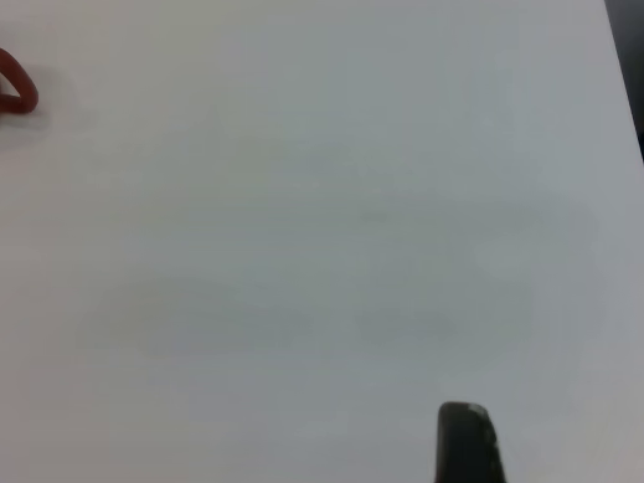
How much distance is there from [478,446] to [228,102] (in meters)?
0.488

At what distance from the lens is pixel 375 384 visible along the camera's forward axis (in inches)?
17.99

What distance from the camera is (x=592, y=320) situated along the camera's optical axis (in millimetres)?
478

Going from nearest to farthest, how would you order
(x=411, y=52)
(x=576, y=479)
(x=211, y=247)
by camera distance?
(x=576, y=479)
(x=211, y=247)
(x=411, y=52)

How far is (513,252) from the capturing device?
50.4cm

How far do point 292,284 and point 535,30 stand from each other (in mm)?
298

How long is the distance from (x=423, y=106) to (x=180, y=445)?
0.299 meters

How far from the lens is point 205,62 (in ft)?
1.929

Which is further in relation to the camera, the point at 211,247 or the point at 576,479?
the point at 211,247

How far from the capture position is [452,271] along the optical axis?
496mm

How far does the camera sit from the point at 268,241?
1.665ft

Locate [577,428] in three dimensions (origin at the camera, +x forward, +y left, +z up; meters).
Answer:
(0.443, -0.151, -0.111)

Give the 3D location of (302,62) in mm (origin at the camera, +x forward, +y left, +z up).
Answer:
(589, 15, 139)

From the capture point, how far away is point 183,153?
0.544 m

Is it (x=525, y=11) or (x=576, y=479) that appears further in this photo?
(x=525, y=11)

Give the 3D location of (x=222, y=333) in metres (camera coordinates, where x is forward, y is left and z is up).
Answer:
(0.474, 0.062, -0.058)

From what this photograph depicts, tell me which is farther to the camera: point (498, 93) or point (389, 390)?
point (498, 93)

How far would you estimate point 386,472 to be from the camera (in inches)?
16.95

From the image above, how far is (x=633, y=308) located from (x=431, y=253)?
5.24 inches

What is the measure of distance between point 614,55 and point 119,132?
384mm

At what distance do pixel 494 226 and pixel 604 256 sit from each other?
0.245 feet

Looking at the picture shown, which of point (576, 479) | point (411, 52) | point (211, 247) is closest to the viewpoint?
point (576, 479)

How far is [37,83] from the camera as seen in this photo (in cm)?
57.6
